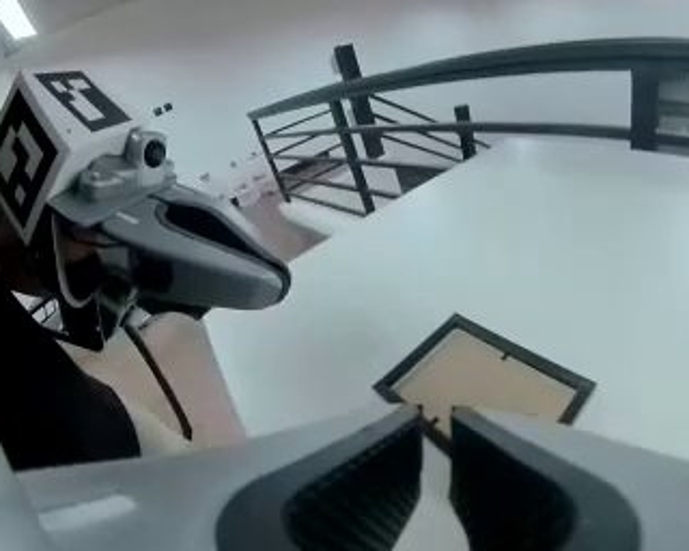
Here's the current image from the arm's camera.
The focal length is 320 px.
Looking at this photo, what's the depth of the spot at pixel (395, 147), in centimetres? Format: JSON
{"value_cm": 381.6}
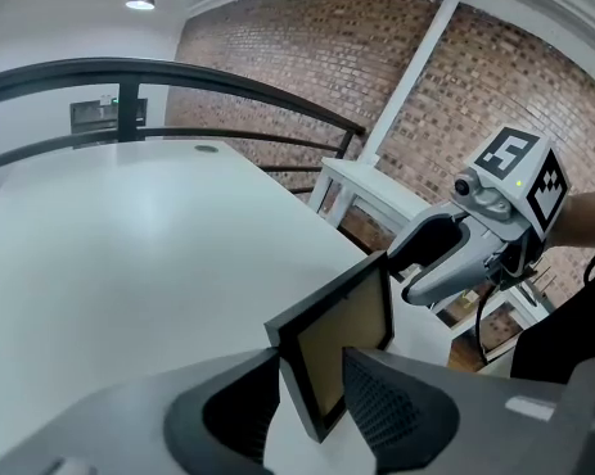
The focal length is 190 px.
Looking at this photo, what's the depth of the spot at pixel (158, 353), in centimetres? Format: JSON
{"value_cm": 12.8}
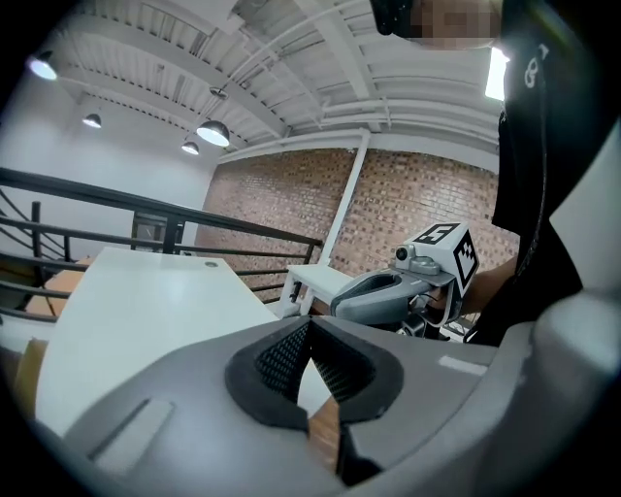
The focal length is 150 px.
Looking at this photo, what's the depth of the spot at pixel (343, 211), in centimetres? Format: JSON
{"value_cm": 169.0}
